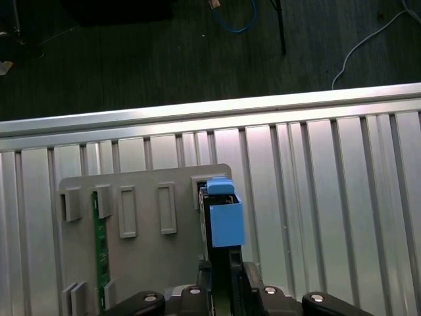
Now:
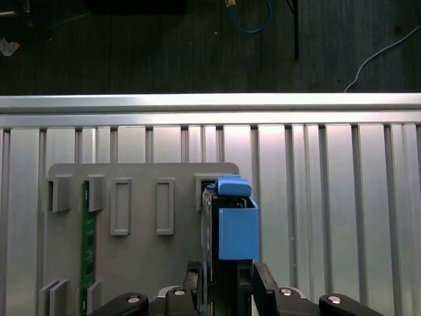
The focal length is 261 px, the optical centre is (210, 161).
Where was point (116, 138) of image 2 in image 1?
[117, 150]
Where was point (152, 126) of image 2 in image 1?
[149, 136]
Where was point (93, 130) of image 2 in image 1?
[96, 144]
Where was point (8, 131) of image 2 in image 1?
[19, 152]
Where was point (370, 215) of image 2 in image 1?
[353, 200]
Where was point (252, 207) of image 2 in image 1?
[237, 202]
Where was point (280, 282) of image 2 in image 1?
[277, 267]
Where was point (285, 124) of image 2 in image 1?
[269, 124]
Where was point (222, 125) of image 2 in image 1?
[213, 130]
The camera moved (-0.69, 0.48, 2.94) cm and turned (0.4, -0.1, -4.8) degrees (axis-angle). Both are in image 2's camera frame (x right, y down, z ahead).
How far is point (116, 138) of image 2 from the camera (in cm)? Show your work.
Match in image 1: (117, 150)
Lens distortion: small
Without the rotation = (117, 150) rotated by (-0.4, 0.1, 4.8) degrees = (119, 144)
Disparity in y = 144 - 138 = 6 px, too small to triangulate
Depth by eye ≈ 29.2 cm
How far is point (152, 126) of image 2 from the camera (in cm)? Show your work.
Match in image 1: (149, 136)
Lens distortion: small
Without the rotation = (149, 136) rotated by (-0.4, 0.1, 4.8) degrees = (152, 133)
Disparity in y = 133 - 126 = 7 px, too small to triangulate
Depth by eye ≈ 29.5 cm
